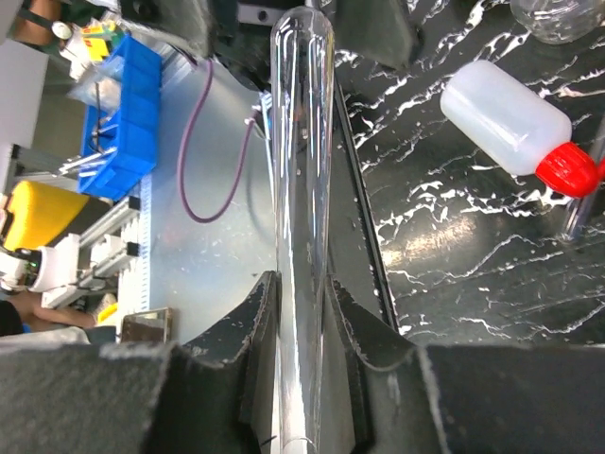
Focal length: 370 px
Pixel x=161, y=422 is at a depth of 3.6 centimeters.
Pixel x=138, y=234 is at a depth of 77.7 centimeters.
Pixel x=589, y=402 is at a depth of 3.1 centimeters.
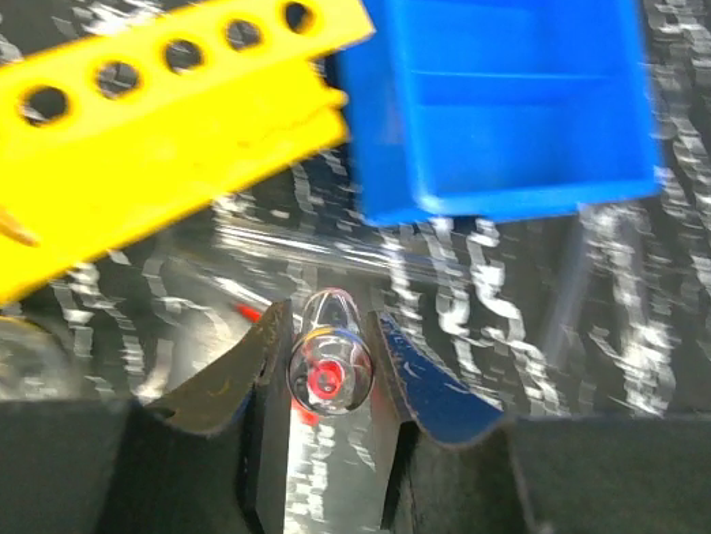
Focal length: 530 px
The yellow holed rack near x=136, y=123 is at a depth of 23.3 centimeters.
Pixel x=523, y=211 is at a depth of 33.1 centimeters.
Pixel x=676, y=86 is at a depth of 52.0 centimeters.
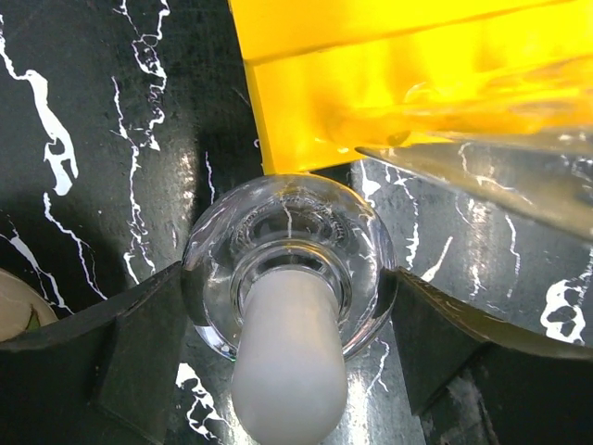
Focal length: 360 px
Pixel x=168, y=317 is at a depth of 11.5 centimeters.
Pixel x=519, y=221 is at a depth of 18.2 centimeters.
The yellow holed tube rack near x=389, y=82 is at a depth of 14.6 centimeters.
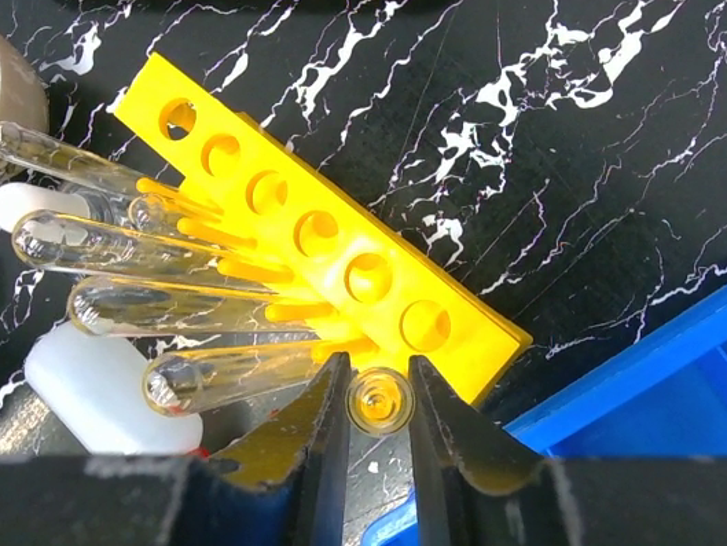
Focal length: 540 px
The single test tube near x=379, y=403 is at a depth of 12.7 centimeters.
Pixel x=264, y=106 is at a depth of 36.0 centimeters.
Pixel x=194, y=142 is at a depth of 26.5 centimeters.
